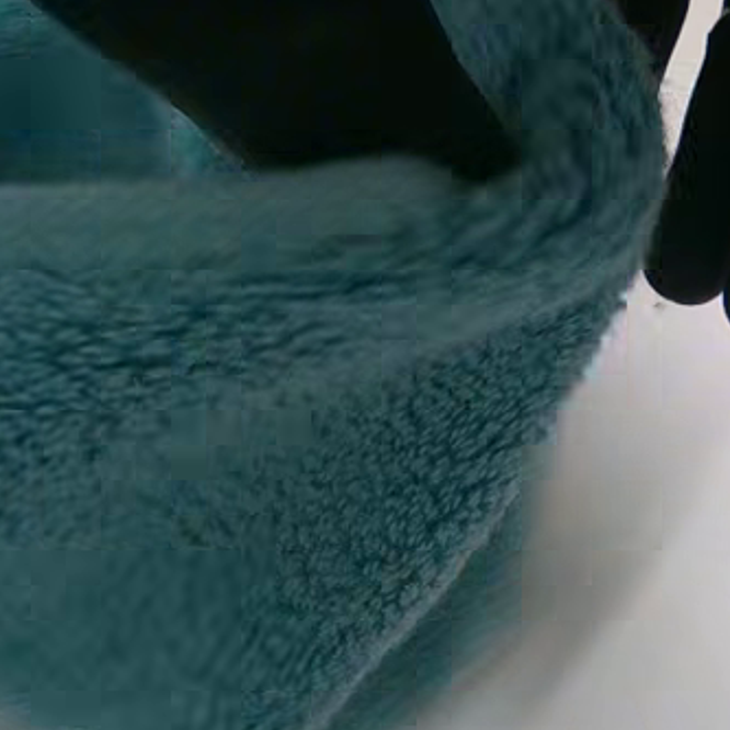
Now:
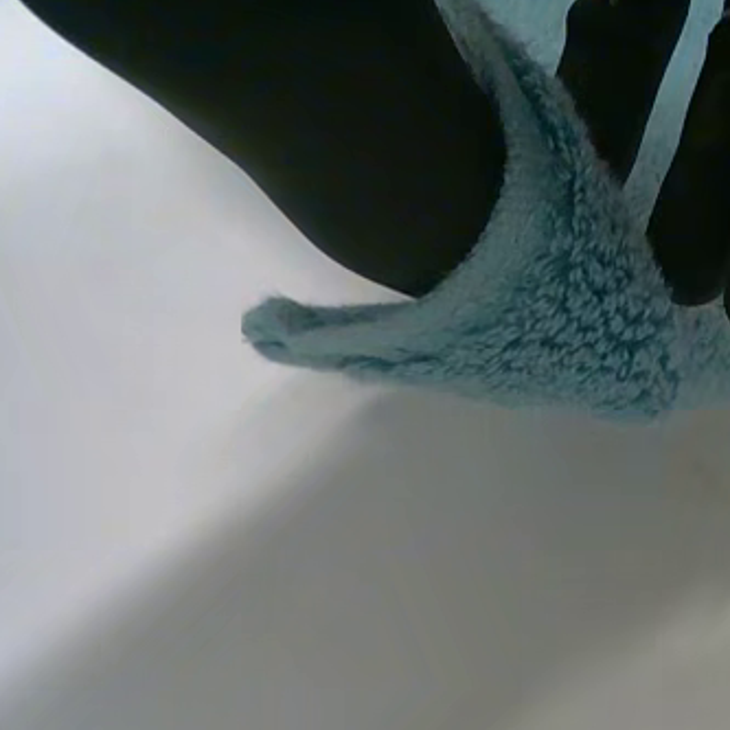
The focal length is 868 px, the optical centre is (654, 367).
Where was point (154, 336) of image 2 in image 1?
out of view
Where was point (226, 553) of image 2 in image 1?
out of view
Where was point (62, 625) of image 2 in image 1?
out of view
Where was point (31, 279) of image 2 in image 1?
out of view
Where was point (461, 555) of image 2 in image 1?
out of view
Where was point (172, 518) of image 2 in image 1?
out of view
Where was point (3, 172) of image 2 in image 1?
out of view
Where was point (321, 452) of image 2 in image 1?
out of view
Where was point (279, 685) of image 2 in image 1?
out of view
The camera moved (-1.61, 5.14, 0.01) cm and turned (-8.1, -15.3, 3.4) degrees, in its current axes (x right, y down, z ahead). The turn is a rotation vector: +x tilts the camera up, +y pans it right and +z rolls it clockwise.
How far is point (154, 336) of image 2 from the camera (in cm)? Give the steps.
In image 1: out of view, so can't triangulate
Estimated depth ≈ 18.3 cm
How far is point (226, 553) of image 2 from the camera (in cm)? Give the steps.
In image 1: out of view, so can't triangulate
Estimated depth ≈ 17.2 cm
